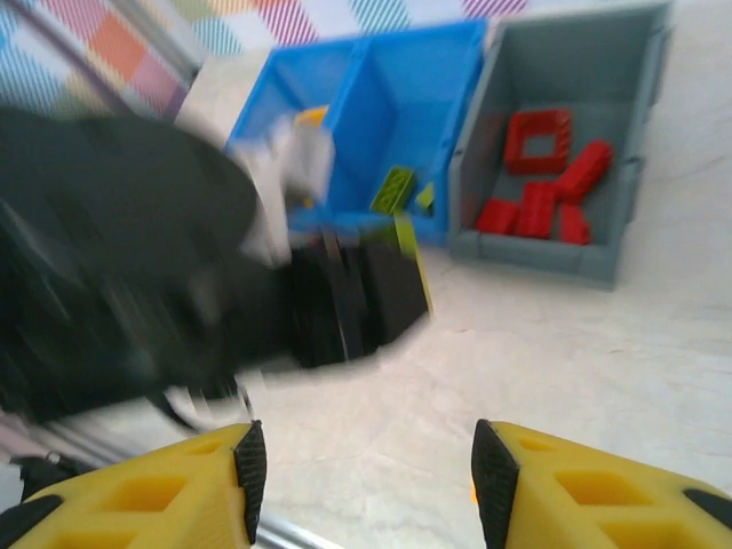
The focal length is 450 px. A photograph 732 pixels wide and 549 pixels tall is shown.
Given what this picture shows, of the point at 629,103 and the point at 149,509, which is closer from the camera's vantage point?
the point at 149,509

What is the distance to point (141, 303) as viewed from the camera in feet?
0.34

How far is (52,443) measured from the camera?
2.122 feet

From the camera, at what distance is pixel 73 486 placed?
0.214 feet

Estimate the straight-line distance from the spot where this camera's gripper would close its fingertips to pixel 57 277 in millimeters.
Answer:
75

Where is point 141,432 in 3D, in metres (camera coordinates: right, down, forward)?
(-0.289, 0.206, 0.587)

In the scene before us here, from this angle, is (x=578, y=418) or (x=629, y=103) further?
(x=629, y=103)

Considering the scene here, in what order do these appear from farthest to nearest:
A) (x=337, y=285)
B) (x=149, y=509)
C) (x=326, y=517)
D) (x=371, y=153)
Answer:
(x=371, y=153), (x=326, y=517), (x=337, y=285), (x=149, y=509)

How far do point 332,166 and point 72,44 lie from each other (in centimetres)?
59.1

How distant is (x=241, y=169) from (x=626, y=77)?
49.2 centimetres

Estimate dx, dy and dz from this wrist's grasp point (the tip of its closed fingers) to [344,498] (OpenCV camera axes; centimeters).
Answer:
(-1.7, 18.7, 35.3)

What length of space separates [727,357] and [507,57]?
352 millimetres

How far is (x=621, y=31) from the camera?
1.382 feet

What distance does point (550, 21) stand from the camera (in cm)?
43.9

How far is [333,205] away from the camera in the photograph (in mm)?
523

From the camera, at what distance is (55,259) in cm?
9.0

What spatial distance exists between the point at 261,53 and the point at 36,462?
2.417ft

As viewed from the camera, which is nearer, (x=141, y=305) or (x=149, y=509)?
(x=149, y=509)

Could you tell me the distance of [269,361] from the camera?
19.4cm

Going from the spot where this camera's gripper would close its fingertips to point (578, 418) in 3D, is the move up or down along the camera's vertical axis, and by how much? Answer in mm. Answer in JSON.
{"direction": "down", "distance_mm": 90}

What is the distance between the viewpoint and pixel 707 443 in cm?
35.1

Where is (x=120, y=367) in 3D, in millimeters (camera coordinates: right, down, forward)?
(-69, 27, 129)

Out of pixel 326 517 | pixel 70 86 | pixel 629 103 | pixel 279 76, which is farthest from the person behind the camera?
pixel 70 86

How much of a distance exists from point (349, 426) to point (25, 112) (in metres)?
0.43

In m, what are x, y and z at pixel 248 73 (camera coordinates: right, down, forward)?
(-0.208, -0.377, 0.832)

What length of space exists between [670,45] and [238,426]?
2.073ft

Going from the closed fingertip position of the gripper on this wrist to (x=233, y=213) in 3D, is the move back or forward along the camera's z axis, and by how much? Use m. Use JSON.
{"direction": "forward", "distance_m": 0.023}
